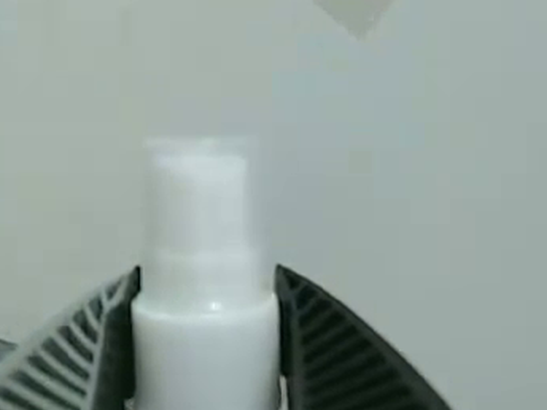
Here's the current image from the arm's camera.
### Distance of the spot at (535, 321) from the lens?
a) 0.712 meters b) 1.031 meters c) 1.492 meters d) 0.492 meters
a) 0.712 meters

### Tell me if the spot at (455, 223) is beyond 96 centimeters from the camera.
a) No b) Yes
a) No

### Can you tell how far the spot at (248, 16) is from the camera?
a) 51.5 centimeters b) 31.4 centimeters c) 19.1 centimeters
a) 51.5 centimeters

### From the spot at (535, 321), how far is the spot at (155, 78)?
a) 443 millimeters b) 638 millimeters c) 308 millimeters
a) 443 millimeters

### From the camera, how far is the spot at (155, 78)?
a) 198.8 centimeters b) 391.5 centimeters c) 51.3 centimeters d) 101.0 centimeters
c) 51.3 centimeters

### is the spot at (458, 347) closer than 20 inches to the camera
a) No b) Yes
a) No

